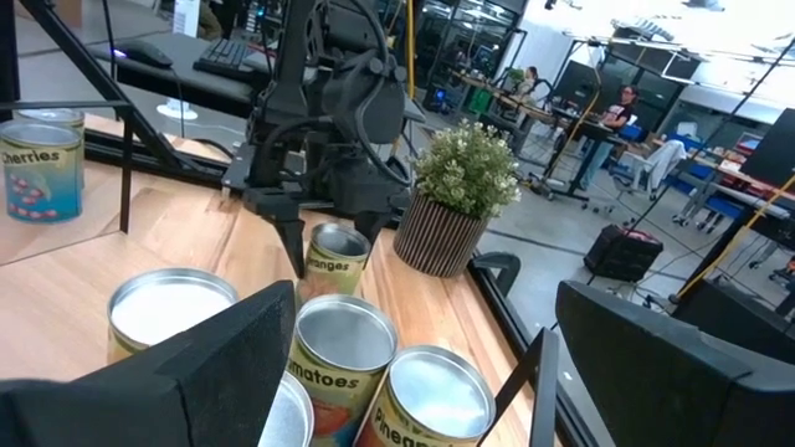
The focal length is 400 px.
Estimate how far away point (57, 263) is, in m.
0.352
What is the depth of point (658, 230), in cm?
403.4
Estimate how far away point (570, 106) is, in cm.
392.3
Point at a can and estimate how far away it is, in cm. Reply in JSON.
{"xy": [431, 411], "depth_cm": 22.2}
